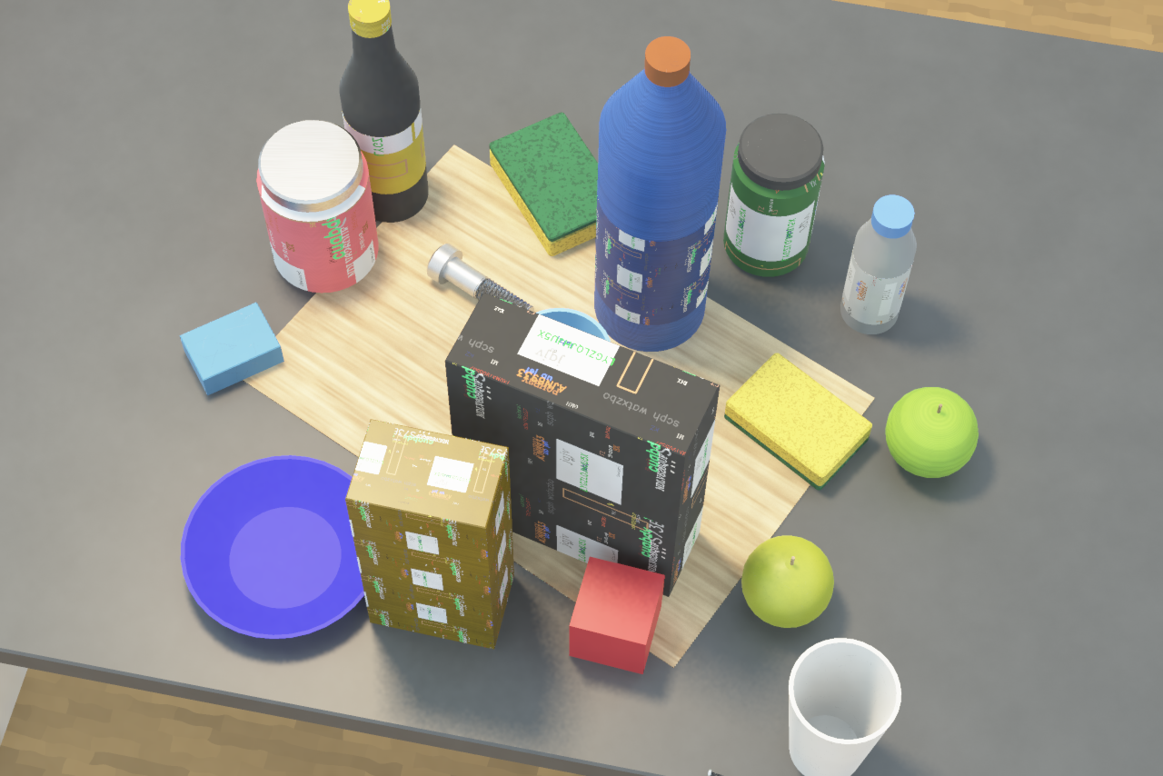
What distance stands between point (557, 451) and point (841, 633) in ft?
0.882

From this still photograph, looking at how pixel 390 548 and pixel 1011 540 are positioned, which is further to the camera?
pixel 1011 540

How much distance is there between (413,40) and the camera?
1.750m

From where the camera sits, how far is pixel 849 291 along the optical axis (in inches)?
62.17

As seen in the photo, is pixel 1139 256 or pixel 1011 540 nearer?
pixel 1011 540

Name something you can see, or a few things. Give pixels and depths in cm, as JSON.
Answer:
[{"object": "block", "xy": [616, 615], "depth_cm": 142.8}, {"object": "box", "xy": [586, 436], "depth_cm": 133.9}]

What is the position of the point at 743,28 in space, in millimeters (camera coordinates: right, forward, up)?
(139, 1759, 309)

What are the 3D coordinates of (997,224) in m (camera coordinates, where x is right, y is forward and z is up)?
(0.337, 1.662, 0.132)

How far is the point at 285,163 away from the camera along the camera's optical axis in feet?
5.018

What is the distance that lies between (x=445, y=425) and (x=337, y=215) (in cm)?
17.9

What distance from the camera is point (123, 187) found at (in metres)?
1.671

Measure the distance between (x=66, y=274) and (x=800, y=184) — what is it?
58.5cm

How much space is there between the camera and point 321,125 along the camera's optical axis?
1.547 meters

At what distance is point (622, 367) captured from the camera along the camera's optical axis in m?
1.334

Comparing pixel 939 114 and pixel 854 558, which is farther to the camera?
pixel 939 114

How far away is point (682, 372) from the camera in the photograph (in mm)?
1333

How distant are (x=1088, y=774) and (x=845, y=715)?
174mm

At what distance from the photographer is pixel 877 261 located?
152.4 cm
